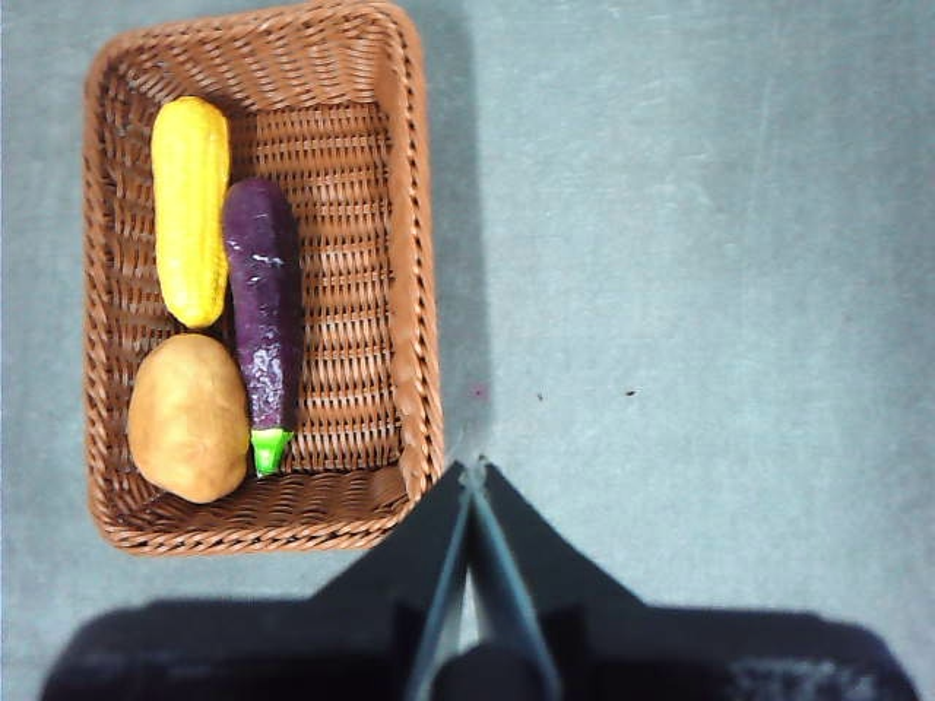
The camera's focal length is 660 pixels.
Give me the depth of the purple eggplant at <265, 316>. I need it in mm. 366 millimeters.
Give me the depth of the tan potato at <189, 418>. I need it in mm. 343 millimeters.
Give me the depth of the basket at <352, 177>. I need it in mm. 410 millimeters.
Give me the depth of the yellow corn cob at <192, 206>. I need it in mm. 374 millimeters.
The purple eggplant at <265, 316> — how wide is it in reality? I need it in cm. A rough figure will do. 4 centimeters or so.
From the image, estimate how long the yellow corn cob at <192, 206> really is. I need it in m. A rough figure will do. It measures roughly 0.13 meters.
